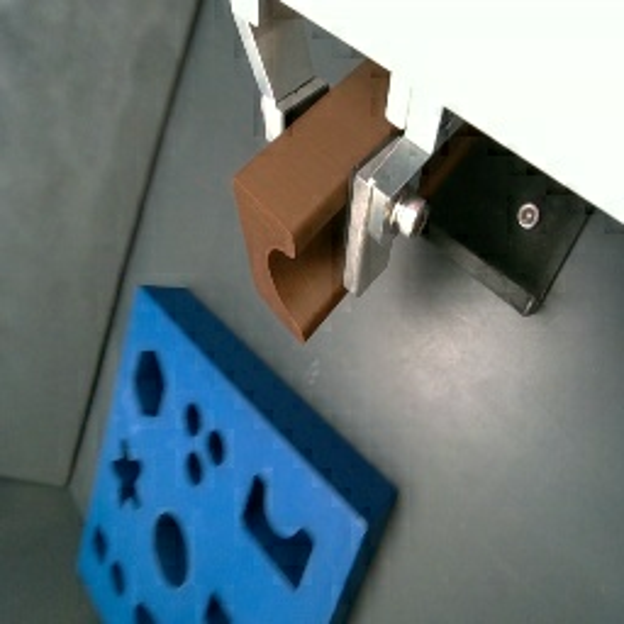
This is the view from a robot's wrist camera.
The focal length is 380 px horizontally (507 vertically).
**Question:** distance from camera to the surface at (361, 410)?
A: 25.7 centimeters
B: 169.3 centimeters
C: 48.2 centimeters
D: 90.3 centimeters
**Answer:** A

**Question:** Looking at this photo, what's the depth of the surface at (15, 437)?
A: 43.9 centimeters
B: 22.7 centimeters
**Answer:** A

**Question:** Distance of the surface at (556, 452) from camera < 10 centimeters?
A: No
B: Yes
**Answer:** A

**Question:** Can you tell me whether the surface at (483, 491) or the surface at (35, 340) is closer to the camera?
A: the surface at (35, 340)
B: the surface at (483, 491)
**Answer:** B

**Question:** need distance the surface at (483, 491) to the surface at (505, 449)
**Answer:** 2.2 centimeters.

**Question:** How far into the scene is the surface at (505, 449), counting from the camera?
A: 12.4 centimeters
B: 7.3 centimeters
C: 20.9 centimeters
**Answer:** C

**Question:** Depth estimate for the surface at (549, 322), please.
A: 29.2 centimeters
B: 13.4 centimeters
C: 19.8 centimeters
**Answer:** C

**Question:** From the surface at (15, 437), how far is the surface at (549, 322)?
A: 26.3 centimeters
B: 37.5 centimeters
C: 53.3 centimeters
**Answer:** C

